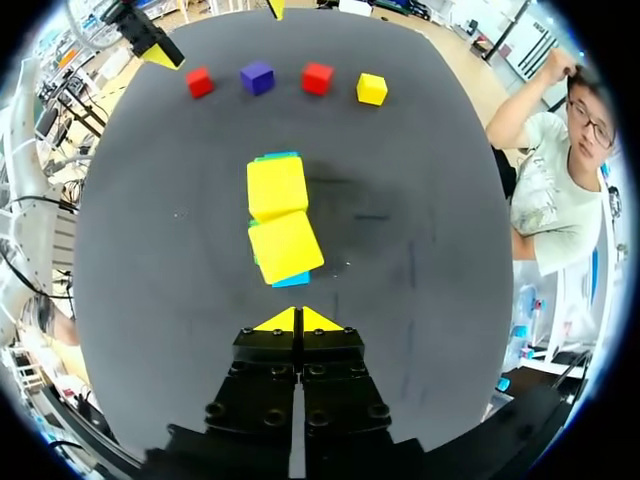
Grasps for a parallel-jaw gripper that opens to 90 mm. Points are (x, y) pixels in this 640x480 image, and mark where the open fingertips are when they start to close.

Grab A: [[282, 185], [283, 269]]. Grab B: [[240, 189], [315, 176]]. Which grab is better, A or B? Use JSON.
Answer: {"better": "B", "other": "too_narrow"}

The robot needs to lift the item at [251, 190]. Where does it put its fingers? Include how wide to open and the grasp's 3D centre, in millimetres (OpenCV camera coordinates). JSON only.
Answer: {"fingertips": [[240, 234], [324, 217]], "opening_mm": 55, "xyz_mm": [-16, -5, 134]}

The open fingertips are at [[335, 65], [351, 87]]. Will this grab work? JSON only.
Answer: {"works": false, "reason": "finger_hits_object"}

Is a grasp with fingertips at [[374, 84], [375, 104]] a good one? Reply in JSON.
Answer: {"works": true}

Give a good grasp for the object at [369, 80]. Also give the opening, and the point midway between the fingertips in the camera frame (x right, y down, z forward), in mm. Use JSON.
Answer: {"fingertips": [[349, 87], [389, 97]], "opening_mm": 56, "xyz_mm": [81, -183, 221]}

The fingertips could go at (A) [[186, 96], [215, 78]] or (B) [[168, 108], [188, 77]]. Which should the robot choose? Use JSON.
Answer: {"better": "A", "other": "misses"}

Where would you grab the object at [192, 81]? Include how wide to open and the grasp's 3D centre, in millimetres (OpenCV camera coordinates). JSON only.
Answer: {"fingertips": [[185, 95], [219, 79]], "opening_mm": 52, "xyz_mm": [-146, -202, 213]}

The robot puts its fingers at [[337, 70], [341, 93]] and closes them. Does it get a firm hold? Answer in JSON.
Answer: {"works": false, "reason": "slips"}

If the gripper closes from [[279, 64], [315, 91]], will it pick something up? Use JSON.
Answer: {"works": false, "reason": "slips"}

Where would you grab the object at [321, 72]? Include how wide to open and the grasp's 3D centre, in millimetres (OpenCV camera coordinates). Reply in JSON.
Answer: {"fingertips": [[298, 77], [338, 89]], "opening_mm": 55, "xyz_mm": [13, -192, 220]}

